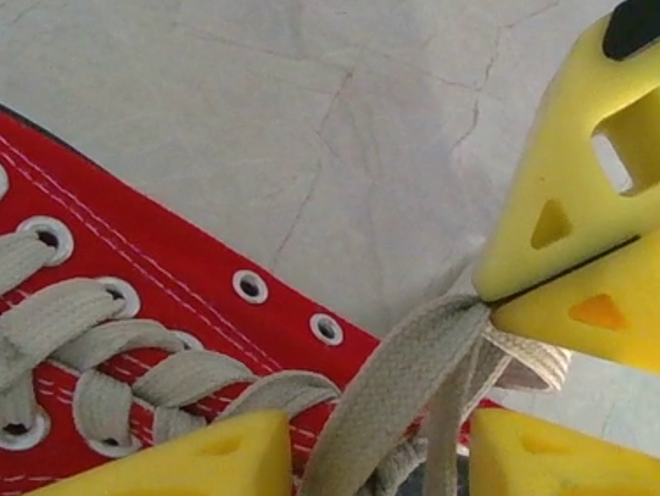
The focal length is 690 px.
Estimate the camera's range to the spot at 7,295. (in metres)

0.117 metres, roughly.

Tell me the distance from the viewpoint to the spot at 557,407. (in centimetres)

That's 23.1 centimetres.

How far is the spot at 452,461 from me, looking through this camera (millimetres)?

Maybe 104 millimetres.

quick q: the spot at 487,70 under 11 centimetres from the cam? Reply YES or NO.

NO

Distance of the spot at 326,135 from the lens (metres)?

It's roughly 0.212 metres from the lens.

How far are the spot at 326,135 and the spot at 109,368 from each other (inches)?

roughly 4.5 inches

